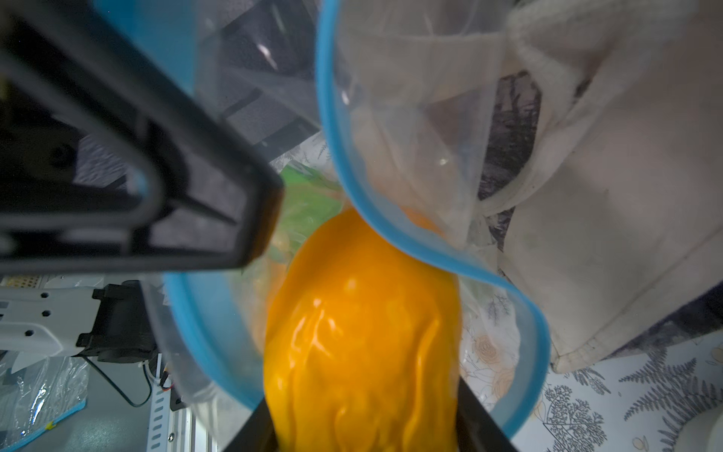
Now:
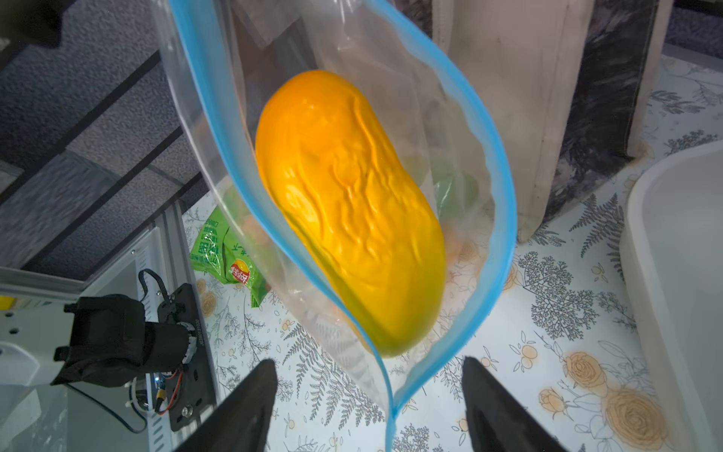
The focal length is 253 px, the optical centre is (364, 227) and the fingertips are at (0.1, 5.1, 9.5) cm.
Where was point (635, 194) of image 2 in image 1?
out of view
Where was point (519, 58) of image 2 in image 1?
[629, 225]
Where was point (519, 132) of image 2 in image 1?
[595, 298]
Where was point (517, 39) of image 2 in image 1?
[636, 207]
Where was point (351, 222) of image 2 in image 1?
out of view
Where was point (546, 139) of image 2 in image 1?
[629, 314]
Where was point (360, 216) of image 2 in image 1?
out of view
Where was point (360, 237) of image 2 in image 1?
out of view
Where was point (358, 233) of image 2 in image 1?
out of view
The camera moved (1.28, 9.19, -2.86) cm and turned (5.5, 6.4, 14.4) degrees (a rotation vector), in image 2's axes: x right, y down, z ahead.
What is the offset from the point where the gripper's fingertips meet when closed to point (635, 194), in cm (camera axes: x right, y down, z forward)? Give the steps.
Same point in image 1: out of view, so can't triangulate
Estimated depth ≈ 20.0 cm
Right of the camera ≈ 21.5 cm
Down from the camera ≈ -2.4 cm
From the fingertips = (right, down, depth) − fingertips = (21.5, -2.4, 20.0) − (0.1, 5.1, 9.5) = (21.4, -7.5, 10.5) cm
Between the fingers? no
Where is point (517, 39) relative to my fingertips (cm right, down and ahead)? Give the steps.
Same point in image 1: (636, 207)
Lens distortion: small, but non-square pixels can throw off triangulation
Estimated depth ≈ 17.4 cm
Right of the camera ≈ 10.5 cm
Down from the camera ≈ -12.1 cm
From the fingertips = (right, down, depth) − fingertips = (10.5, -12.1, 17.4) − (0.1, 5.1, 9.5) = (10.4, -17.2, 7.9) cm
Between the fingers? no
